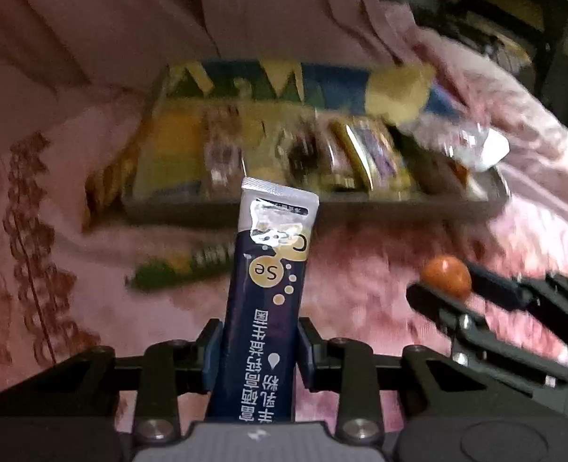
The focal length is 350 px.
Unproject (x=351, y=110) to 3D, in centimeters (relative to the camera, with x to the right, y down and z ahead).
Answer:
(8.5, -14.8, 41.0)

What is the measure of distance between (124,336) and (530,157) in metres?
0.499

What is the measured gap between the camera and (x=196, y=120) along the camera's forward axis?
0.365 metres

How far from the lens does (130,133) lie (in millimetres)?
340

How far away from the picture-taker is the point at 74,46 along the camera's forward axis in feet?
1.145

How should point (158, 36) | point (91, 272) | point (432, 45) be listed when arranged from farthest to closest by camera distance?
point (432, 45), point (158, 36), point (91, 272)

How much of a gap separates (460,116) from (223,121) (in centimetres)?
30.5

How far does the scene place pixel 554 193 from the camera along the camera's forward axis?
0.363 meters

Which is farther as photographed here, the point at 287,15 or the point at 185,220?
the point at 287,15

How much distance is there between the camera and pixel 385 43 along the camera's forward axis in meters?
0.525

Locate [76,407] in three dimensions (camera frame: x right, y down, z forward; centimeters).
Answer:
(-4.4, 3.8, 5.8)

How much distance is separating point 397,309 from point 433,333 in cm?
3.6

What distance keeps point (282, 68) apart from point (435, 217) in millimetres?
272

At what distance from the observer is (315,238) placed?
10.93 inches

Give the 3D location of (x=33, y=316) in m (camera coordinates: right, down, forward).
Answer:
(-0.178, 0.060, 0.197)

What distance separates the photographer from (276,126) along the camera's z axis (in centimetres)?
37.0

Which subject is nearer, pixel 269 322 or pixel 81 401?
pixel 81 401

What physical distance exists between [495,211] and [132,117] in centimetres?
40.2

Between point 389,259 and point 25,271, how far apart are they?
29.3 centimetres

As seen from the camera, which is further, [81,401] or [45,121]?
[45,121]

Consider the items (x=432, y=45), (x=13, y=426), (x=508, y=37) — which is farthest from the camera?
(x=508, y=37)

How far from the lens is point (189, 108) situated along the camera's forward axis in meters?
0.380

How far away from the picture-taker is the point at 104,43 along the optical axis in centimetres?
37.8
